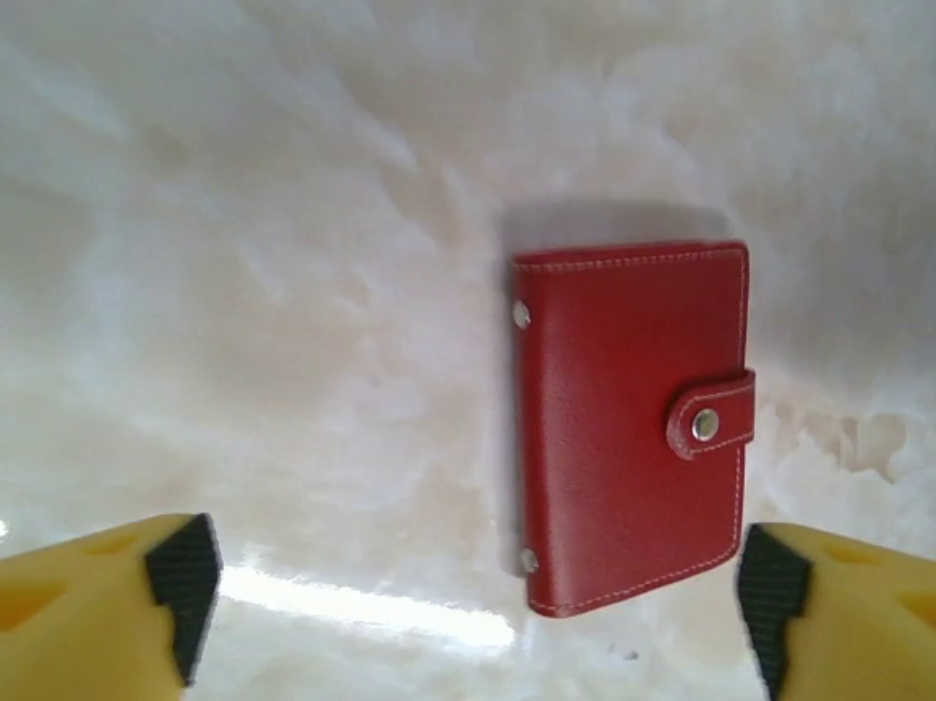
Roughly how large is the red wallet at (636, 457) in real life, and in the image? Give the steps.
Actual size ≈ 10.4 cm
Edges: (630, 245), (641, 592)
Size in the image = √((641 - 630)² + (592 - 245)²) = 347 px
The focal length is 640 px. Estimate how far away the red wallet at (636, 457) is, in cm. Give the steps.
Distance from the camera = focal length × actual size / size in the image = 640 × 10.4 / 347 = 19.2 cm
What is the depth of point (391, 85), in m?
0.163
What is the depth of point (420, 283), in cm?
17.3
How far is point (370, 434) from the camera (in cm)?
17.4
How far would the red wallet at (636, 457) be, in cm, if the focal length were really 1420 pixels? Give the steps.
Distance from the camera = focal length × actual size / size in the image = 1420 × 10.4 / 347 = 42.6 cm
